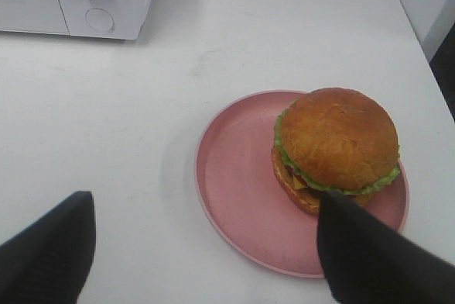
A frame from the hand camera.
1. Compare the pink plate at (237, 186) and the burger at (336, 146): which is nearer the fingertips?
the burger
